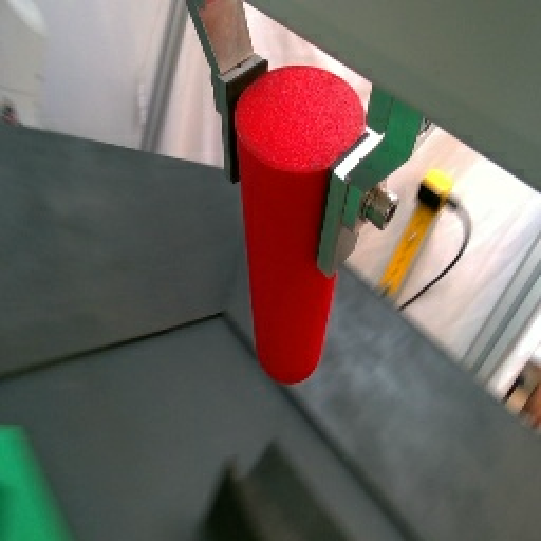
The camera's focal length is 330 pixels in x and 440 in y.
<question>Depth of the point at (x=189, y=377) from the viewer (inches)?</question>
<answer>Around 18.4 inches.</answer>
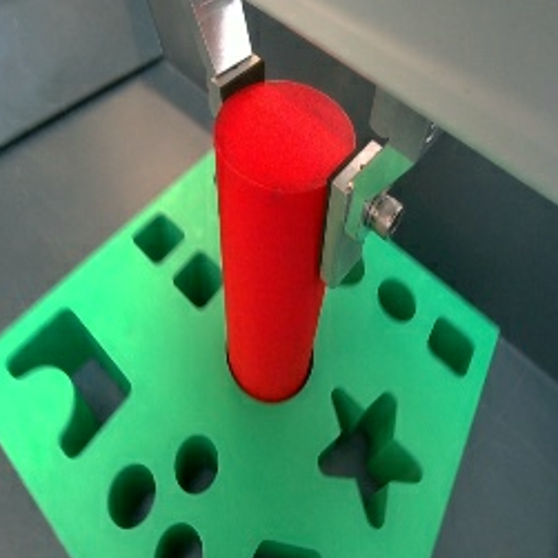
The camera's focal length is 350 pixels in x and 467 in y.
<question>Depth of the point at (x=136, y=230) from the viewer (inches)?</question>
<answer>Around 9.2 inches.</answer>
